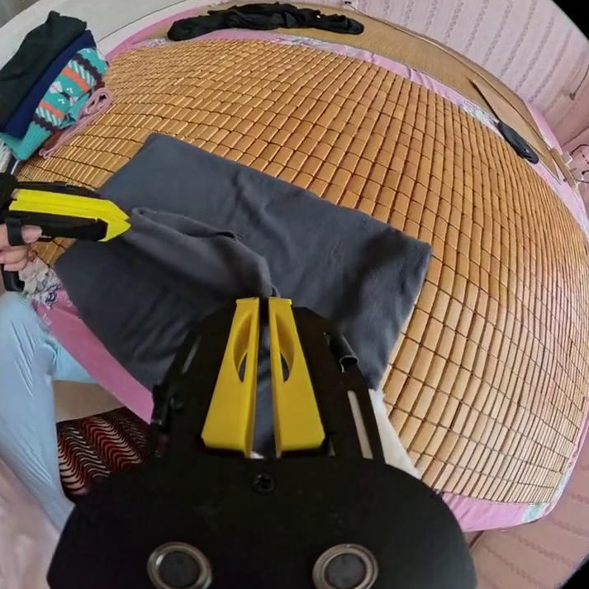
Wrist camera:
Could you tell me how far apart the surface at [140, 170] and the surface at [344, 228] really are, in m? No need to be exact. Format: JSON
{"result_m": 0.33}
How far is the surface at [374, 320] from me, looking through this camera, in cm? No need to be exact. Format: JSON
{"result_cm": 26}
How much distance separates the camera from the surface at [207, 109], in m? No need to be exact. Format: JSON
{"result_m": 0.36}
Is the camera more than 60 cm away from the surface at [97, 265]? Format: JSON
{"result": false}
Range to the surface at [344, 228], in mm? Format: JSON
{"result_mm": 299}
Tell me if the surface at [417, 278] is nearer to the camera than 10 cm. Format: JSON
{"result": false}
